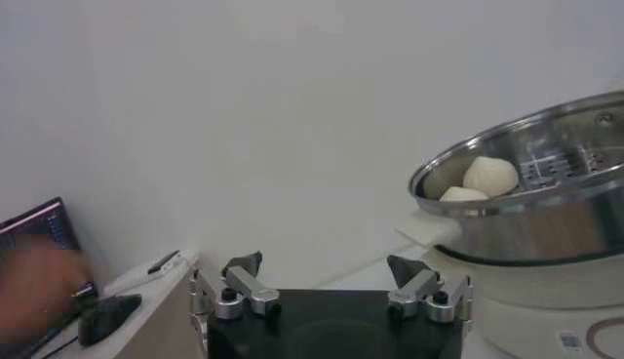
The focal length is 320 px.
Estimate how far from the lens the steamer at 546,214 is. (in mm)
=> 282 mm.
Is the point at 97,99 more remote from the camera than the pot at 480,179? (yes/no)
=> Yes.
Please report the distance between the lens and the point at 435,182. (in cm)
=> 48.7 cm.
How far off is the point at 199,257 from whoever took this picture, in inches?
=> 29.2 in.
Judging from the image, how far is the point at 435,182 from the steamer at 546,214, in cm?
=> 20.8 cm.
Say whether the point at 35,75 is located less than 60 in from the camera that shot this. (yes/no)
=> Yes.
